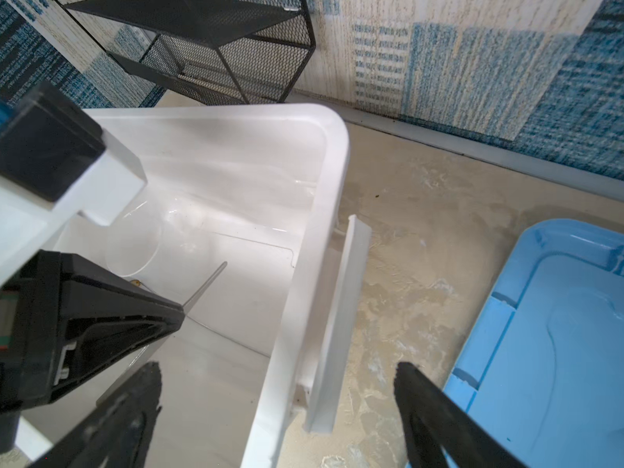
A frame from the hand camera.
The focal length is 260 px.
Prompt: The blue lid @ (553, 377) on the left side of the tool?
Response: nope

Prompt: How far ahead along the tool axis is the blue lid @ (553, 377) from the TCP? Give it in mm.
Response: 75 millimetres

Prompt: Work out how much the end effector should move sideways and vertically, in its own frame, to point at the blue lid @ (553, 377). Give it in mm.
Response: right by 222 millimetres, then down by 106 millimetres

